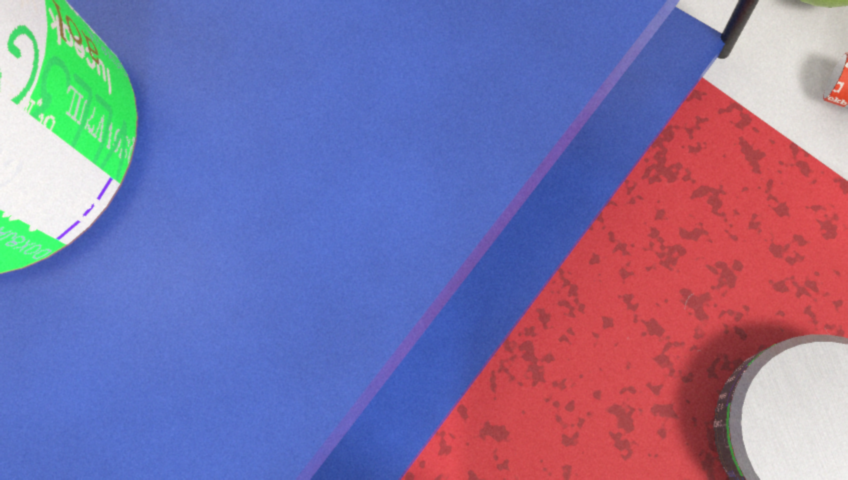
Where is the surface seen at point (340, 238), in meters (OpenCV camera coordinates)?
(-0.021, 0.000, 0.198)

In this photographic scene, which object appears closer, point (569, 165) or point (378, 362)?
point (378, 362)

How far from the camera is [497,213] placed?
19.6 centimetres

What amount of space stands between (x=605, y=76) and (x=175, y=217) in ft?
0.381

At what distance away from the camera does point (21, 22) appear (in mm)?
157

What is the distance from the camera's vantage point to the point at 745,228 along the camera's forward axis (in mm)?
403

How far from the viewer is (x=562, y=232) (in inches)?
15.67

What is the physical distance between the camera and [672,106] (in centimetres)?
41.2

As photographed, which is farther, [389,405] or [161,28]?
[389,405]

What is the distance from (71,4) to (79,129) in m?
0.065

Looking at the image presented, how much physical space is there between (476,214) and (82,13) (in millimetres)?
126

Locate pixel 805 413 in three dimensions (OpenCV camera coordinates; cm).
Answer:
(16.4, 7.5, 34.2)

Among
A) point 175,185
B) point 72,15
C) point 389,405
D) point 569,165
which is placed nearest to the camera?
point 72,15

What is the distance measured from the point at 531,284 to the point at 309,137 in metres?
0.208

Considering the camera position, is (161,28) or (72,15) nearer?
(72,15)

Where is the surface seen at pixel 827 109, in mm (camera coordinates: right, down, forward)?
(212, -69, 419)

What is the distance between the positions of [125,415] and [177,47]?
0.324 ft

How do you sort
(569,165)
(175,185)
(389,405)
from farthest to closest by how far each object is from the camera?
1. (569,165)
2. (389,405)
3. (175,185)

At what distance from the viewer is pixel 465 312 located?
0.391m

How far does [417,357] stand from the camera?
387mm

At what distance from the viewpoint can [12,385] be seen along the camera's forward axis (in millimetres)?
195

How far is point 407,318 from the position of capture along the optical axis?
0.627 feet

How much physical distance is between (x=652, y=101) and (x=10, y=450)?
1.098 feet
